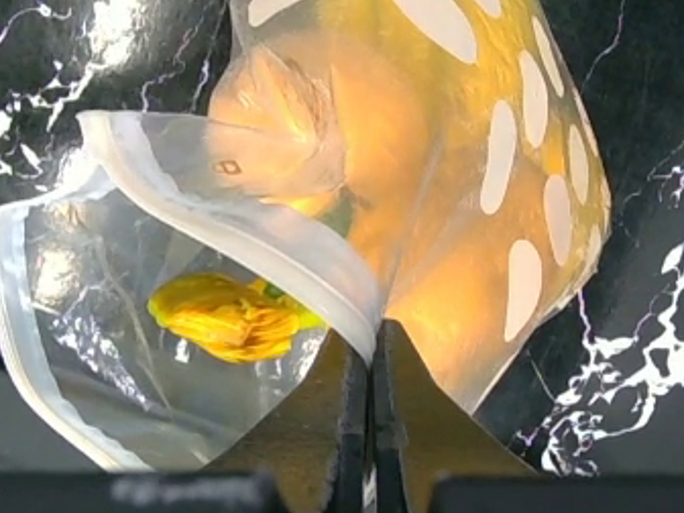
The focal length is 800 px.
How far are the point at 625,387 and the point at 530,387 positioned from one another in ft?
0.162

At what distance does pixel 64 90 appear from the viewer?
1.267 ft

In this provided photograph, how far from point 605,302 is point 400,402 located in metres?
0.319

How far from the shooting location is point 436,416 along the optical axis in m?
0.097

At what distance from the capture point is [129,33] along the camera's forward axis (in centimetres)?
37.6

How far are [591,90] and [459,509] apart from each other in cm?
36.0

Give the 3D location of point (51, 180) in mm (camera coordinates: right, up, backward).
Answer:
(-143, 38, -399)

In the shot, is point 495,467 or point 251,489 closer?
point 251,489

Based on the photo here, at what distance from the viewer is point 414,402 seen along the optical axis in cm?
10.2

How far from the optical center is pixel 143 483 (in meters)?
0.036

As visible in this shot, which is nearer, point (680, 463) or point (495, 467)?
point (495, 467)

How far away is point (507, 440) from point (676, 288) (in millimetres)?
118

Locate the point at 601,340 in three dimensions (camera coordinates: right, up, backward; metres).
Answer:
(0.132, -0.043, -0.402)

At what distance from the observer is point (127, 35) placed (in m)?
0.376

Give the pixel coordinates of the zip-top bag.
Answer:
(432,125)

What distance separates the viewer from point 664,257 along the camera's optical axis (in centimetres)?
38.7

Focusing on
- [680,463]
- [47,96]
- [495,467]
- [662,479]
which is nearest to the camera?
[662,479]

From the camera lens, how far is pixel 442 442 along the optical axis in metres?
0.088
